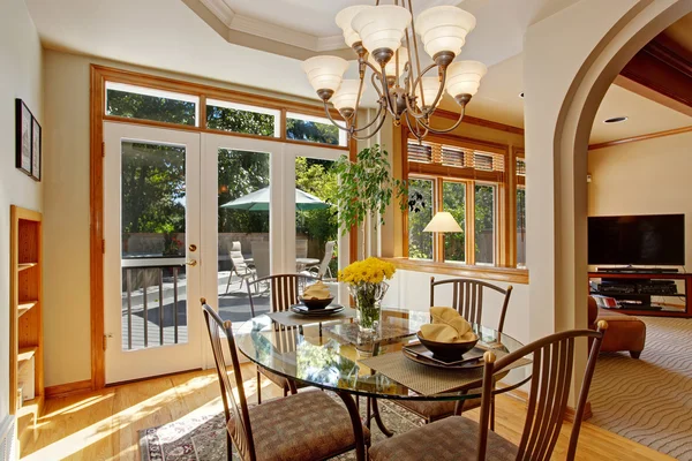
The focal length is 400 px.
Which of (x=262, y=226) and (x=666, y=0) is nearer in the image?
(x=666, y=0)

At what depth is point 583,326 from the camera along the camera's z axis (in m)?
2.55

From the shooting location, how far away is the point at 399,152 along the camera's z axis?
441 centimetres

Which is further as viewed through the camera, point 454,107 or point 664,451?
point 454,107

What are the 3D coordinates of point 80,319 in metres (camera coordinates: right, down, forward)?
(-2.01, 0.68, 3.04)

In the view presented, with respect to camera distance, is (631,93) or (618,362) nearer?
(618,362)

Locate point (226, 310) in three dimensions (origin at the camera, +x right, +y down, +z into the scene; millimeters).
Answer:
(-1087, 730, 3646)

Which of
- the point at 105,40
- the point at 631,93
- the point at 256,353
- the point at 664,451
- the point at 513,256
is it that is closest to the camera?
the point at 256,353

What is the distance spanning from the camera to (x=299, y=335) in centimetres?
197

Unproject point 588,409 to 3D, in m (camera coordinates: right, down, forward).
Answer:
(1.57, 1.16, 2.59)

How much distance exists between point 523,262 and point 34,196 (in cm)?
603

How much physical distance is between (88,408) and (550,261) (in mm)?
3249

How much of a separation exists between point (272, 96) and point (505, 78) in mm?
2257

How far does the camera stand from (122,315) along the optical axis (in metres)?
3.22

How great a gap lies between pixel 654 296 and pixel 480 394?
6.70 metres

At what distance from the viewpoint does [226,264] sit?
362 centimetres

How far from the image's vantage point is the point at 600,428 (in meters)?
2.46

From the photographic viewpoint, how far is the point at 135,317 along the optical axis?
10.8ft

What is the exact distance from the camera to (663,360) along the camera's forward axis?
3758mm

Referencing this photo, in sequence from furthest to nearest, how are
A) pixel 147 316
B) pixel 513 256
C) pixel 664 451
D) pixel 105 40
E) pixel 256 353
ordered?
pixel 513 256 > pixel 147 316 > pixel 105 40 > pixel 664 451 > pixel 256 353

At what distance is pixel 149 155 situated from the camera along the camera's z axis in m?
3.32

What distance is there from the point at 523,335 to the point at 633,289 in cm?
427

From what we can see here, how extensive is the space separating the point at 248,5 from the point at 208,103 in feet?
3.75
